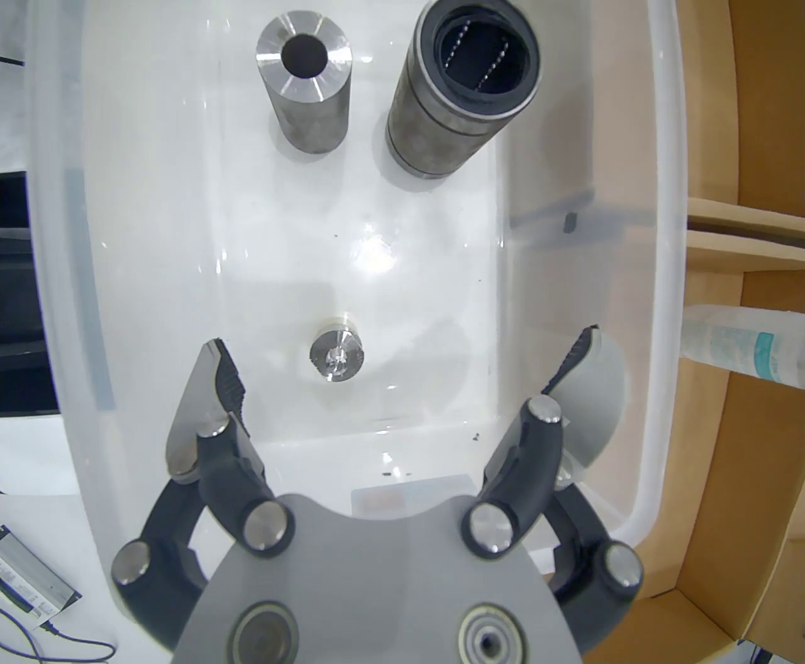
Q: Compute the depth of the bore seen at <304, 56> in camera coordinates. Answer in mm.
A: Looks like 119mm.
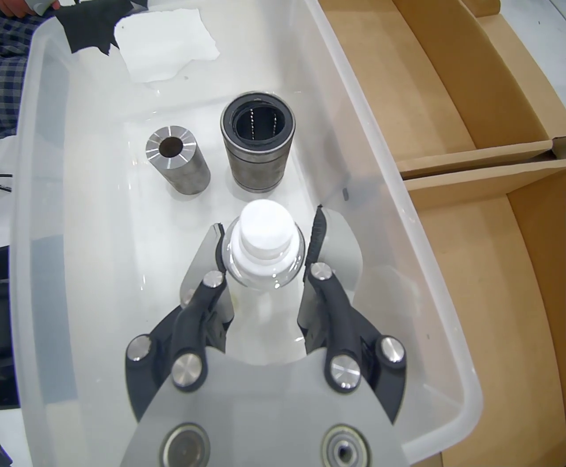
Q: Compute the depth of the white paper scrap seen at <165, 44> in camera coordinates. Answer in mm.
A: Looks like 161mm.
